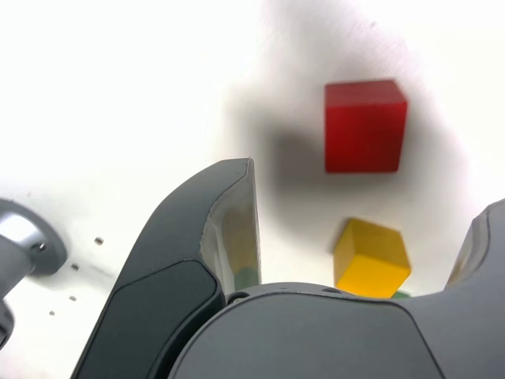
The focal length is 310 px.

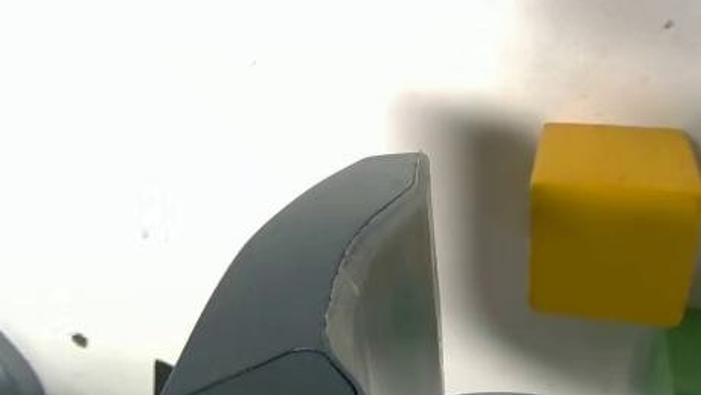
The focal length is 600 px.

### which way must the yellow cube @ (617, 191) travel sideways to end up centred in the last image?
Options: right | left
left

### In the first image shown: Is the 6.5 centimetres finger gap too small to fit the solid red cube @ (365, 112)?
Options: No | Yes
No

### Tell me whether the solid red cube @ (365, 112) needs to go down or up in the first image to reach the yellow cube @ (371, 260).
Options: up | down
down

